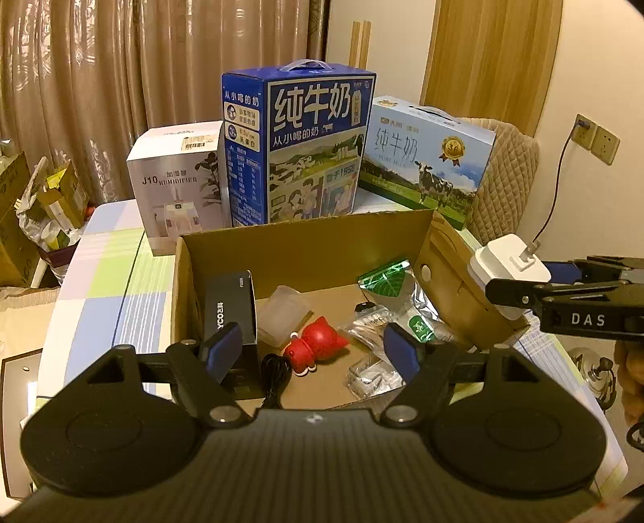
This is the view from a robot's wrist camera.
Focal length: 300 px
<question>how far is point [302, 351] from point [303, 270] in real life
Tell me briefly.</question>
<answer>Looks like 110mm.</answer>
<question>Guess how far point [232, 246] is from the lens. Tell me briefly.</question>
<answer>333mm or so.</answer>
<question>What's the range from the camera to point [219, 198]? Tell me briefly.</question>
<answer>414mm, roughly.</answer>
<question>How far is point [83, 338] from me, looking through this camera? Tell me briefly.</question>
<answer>About 321mm from the camera.</answer>
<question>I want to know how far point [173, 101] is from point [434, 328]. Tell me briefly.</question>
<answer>Best guess: 1372mm.</answer>
